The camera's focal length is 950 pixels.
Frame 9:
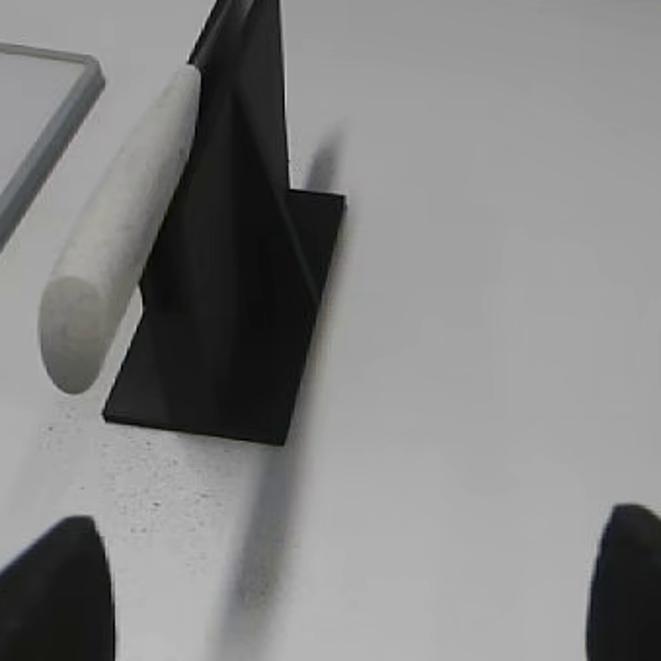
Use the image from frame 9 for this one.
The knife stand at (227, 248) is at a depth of 0.37 meters.
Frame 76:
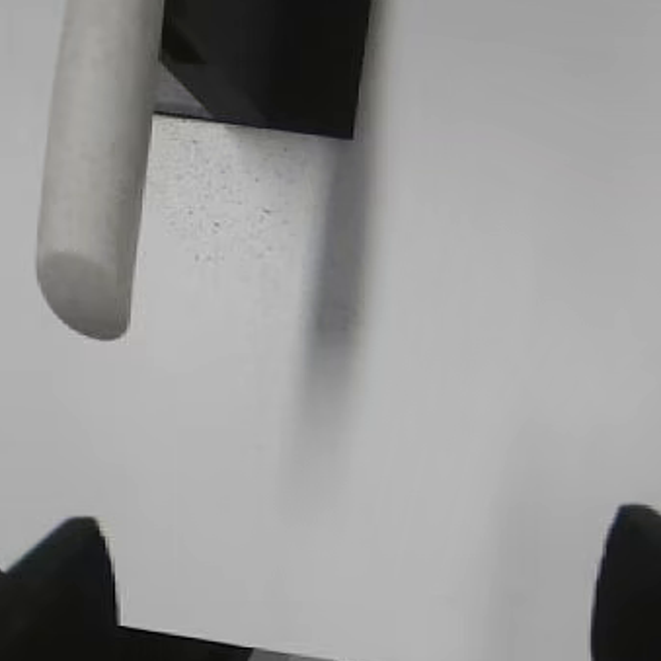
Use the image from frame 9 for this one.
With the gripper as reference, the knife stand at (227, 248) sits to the left.
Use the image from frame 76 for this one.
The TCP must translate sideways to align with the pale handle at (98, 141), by 0.05 meters left.
